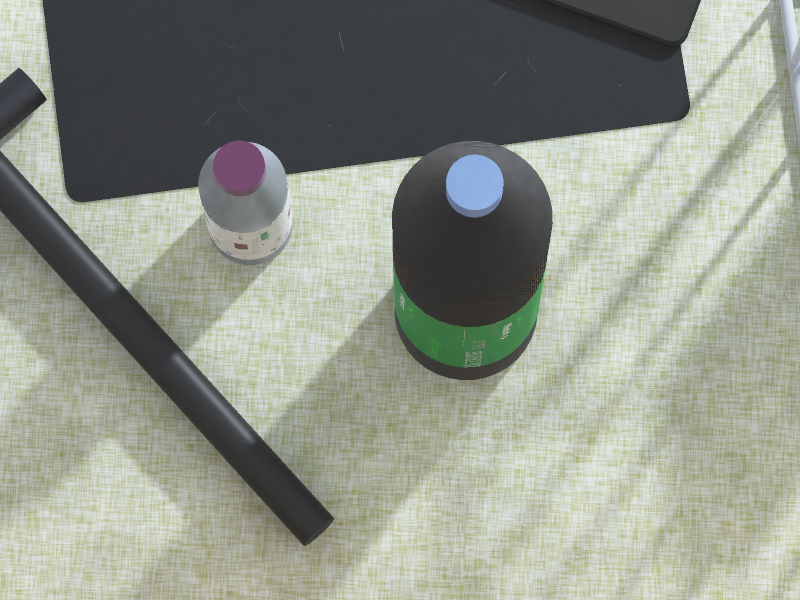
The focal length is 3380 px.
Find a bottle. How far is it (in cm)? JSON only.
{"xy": [246, 202], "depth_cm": 196.5}
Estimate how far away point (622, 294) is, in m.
2.07
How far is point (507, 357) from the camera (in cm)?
203.2
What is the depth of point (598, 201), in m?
2.09
